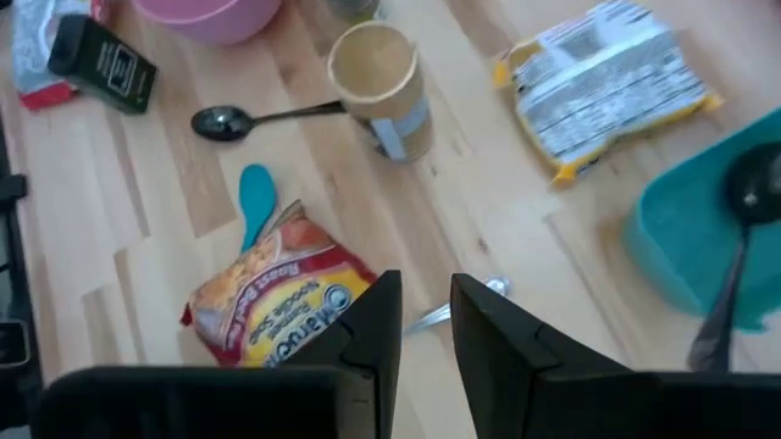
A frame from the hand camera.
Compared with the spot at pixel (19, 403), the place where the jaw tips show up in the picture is higher.
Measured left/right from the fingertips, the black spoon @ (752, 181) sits 23.6 cm to the right.
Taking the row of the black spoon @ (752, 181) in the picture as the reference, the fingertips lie below it.
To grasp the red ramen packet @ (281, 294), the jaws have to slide left.
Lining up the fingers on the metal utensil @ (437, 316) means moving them 2.5 cm to the right and 12.3 cm down.
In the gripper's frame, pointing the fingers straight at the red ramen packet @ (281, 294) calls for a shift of 9.2 cm to the left and 9.8 cm down.
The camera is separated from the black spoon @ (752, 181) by 26.9 cm.
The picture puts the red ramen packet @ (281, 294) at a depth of 29.4 cm.
